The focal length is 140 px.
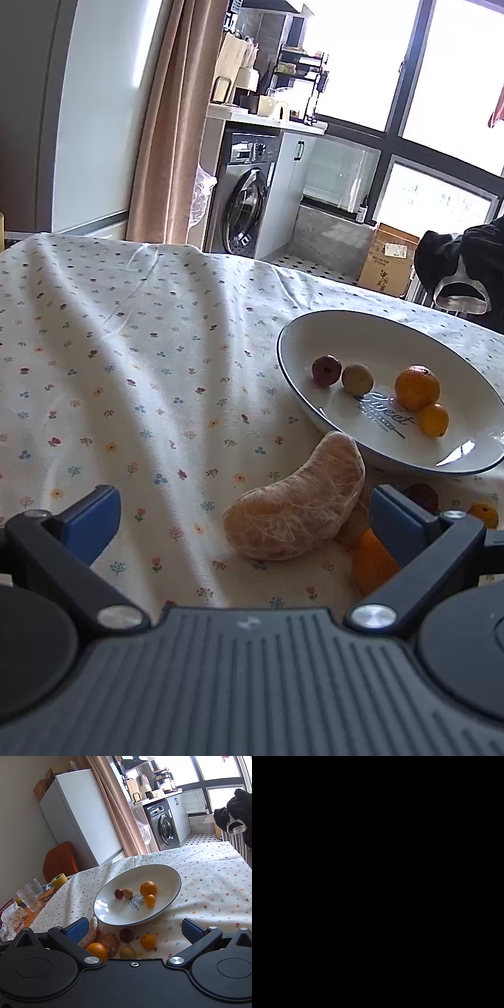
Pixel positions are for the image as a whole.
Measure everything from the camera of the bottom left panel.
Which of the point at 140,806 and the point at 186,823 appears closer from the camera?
the point at 140,806

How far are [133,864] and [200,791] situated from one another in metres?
2.597

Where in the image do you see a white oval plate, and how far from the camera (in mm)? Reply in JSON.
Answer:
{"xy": [170, 879], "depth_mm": 322}

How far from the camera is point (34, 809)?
3.863 ft

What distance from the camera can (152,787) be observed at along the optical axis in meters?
2.396

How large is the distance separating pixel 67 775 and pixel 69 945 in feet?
4.263

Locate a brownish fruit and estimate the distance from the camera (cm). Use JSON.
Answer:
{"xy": [126, 951], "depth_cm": 21.4}

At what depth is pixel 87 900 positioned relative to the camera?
45.1 cm

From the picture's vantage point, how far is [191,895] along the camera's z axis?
0.287 meters

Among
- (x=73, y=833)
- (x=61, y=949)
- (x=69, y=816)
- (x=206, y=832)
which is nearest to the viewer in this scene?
(x=61, y=949)

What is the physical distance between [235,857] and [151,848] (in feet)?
4.649

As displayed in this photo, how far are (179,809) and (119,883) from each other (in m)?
2.373

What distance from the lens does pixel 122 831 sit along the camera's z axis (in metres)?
1.316

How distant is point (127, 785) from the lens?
1459 millimetres

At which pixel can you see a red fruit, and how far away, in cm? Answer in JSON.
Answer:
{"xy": [126, 934], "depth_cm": 25.5}

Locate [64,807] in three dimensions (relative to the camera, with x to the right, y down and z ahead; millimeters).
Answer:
(-507, -603, 990)

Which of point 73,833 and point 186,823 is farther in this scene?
point 186,823

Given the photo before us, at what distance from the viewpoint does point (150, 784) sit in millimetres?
2366

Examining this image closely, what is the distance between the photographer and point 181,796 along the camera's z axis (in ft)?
7.411

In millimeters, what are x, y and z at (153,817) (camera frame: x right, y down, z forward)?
(328, -807, 1653)
